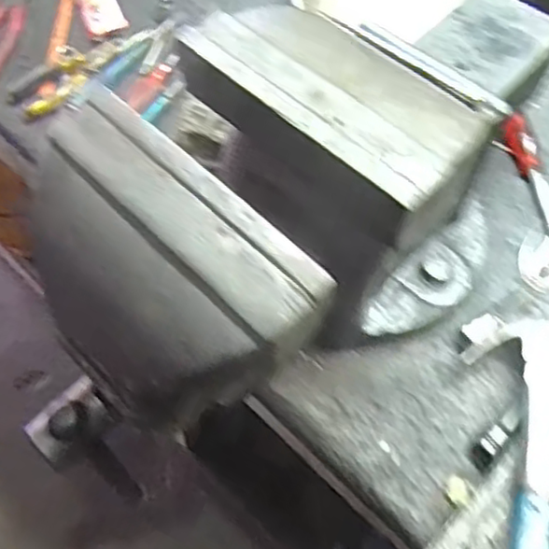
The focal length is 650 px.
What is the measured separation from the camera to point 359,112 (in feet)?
1.314

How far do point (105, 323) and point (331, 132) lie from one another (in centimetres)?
17.9

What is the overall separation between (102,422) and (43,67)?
49.9cm

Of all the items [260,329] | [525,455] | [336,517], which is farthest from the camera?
[336,517]

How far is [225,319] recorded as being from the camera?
0.342 meters

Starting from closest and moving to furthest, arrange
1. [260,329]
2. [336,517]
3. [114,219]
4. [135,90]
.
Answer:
[260,329]
[114,219]
[135,90]
[336,517]

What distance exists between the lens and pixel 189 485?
1320mm

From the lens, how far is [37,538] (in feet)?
4.251

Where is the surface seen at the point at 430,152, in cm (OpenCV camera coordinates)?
(9.3, -7.4, 39.3)

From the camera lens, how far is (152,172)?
374 mm

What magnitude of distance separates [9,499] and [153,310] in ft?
3.810

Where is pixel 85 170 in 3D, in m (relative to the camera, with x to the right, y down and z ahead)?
(-0.114, -0.063, 0.379)

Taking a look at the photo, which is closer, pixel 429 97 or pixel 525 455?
pixel 429 97

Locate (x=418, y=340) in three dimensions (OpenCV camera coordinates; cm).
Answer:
(13.1, 5.9, 61.6)

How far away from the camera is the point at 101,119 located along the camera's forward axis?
1.251ft

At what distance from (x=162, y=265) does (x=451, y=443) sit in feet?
1.128

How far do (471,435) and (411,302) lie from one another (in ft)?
0.407

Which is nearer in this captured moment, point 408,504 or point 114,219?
point 114,219

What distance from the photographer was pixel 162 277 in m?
0.361

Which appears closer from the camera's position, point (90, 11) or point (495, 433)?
point (495, 433)

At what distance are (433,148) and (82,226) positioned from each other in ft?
0.719

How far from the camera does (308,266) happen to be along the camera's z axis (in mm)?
346

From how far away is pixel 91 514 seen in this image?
1314 mm
